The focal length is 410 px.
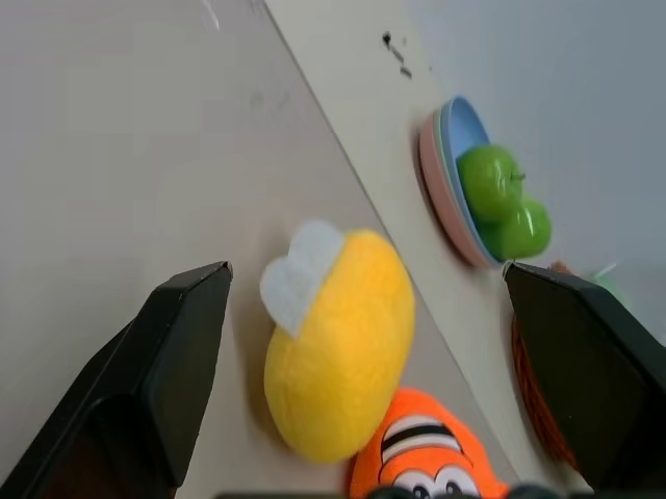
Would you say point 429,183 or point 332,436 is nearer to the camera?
point 332,436

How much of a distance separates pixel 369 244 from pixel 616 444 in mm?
128

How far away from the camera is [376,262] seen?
7.03 inches

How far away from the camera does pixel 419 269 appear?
0.331 meters

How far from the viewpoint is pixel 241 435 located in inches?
5.80

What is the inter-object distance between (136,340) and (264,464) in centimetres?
10.8

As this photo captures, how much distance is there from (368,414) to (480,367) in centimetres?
25.6

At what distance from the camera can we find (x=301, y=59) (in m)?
0.280

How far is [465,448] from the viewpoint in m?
0.183

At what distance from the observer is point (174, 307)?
7.2 centimetres

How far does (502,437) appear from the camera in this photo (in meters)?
0.367

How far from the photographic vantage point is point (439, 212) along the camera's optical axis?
15.24 inches

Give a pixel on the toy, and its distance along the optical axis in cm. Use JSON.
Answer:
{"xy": [338, 348], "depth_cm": 14.6}

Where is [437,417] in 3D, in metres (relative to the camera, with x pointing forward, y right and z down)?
(0.194, 0.050, 0.080)

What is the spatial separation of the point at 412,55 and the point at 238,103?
1.261ft

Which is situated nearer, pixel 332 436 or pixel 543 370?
pixel 543 370

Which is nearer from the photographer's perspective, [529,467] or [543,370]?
[543,370]

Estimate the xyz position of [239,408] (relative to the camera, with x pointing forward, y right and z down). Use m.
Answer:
(0.150, -0.034, 0.058)
